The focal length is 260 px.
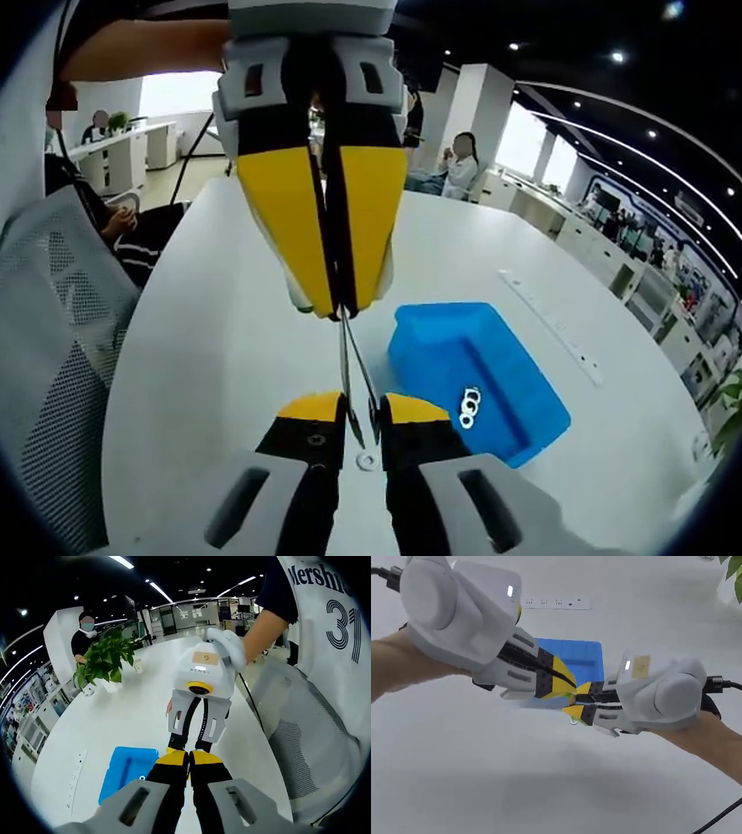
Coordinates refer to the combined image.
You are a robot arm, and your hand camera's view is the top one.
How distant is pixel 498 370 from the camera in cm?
24.3

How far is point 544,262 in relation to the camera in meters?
0.608

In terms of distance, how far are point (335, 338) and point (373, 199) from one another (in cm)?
20.4

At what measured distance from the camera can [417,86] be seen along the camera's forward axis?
1444 millimetres

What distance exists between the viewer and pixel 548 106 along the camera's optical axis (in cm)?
330.6

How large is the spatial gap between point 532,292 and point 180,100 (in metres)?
4.839

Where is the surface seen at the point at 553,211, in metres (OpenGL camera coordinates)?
(2.287, 0.824, -2.629)

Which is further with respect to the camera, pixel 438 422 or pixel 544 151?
pixel 544 151

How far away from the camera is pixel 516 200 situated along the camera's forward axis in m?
2.707

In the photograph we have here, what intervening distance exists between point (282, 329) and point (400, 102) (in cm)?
22.4

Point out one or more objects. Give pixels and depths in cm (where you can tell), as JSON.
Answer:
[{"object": "blue container", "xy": [463, 347], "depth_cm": 27.7}, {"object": "mesh chair", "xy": [43, 347]}]

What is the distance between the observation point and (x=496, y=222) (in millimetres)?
780

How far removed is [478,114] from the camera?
3205 millimetres

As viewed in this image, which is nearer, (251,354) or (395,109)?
(395,109)

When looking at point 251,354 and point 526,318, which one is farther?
point 526,318

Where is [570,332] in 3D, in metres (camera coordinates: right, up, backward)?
(0.354, -0.095, -0.358)

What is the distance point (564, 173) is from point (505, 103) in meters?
2.587

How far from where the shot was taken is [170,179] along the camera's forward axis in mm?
2384
